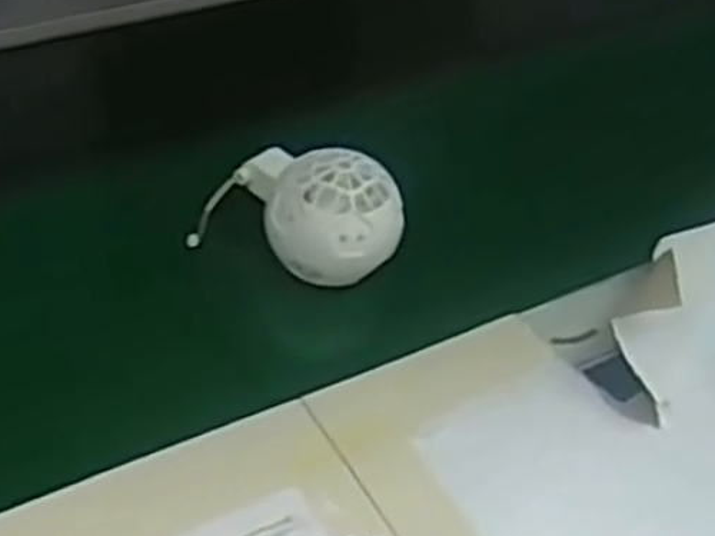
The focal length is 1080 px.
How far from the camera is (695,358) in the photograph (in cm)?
48.6

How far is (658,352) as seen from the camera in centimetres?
47.6

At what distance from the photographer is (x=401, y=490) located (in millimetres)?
434

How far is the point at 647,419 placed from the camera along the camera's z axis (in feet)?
1.580

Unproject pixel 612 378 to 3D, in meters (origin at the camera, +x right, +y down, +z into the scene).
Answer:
(0.110, 0.048, 0.486)

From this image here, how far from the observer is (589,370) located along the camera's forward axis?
0.491 metres

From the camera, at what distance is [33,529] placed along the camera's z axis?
1.274 ft

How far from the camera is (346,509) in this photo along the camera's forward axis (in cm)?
42.6

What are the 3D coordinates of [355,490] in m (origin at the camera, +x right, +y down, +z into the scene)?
(-0.002, 0.089, 0.432)

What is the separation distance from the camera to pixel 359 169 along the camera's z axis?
0.494 metres

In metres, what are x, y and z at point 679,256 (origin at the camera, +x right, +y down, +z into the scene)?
(0.146, -0.006, 0.513)

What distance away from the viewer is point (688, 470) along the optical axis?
47.1 centimetres
